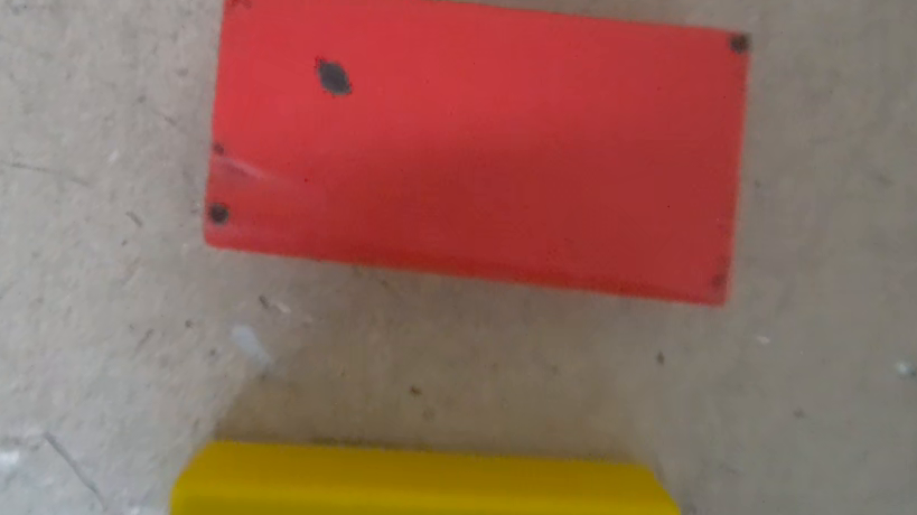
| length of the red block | 0.059m. |
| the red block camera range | 0.084m. |
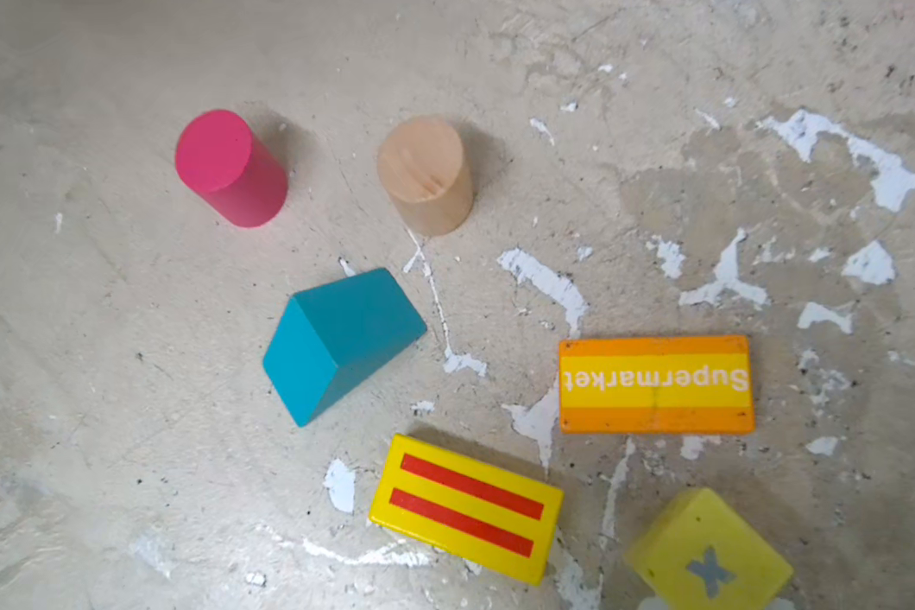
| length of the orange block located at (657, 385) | 0.059m. |
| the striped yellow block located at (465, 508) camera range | 0.188m. |
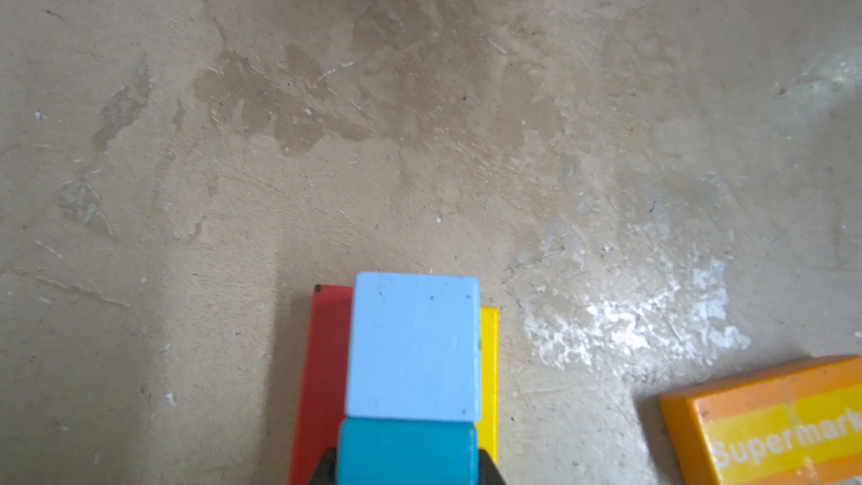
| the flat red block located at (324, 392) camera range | 0.110m. |
